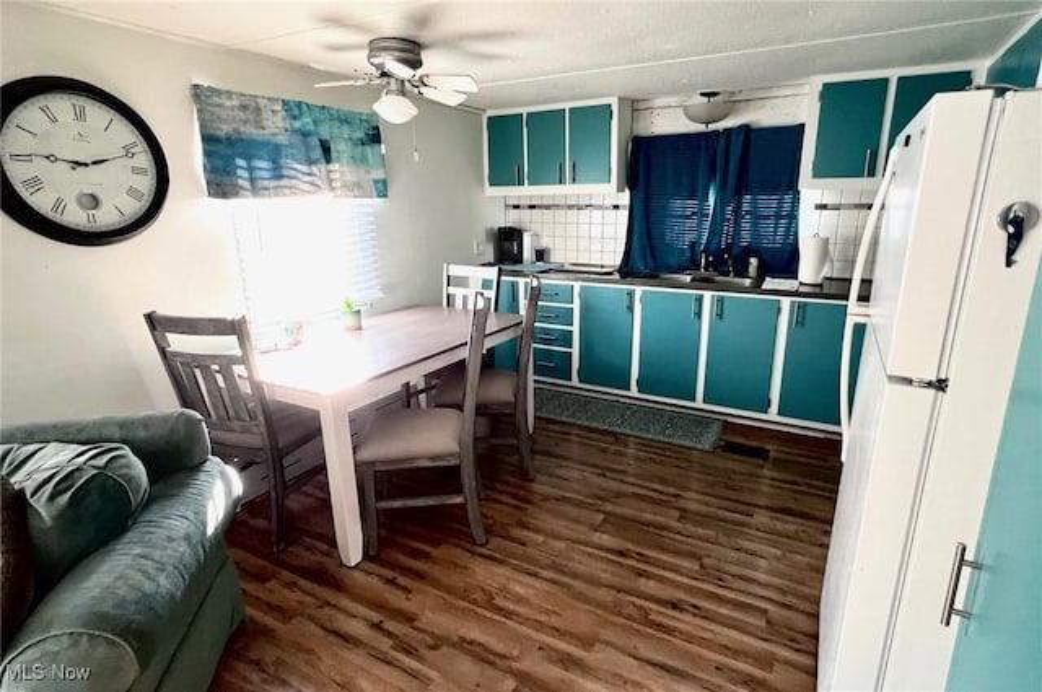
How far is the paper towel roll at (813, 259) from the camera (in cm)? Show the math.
Opposite edges: (815, 233), (813, 285)
Physical size ≈ 31.3 cm
Size in pixels = √((815 − 813)² + (285 − 233)²) = 52 px
Focal length ≈ 540 px
Distance from the camera = focal length × physical size / size in pixels = 540 × 31.3 / 52 = 325.0 cm
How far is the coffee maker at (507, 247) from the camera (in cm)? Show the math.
Opposite edges: (507, 225), (507, 264)
Physical size ≈ 31.9 cm
Size in pixels = 264 − 225 = 39 px
Distance from the camera = focal length × physical size / size in pixels = 540 × 31.9 / 39 = 441.7 cm
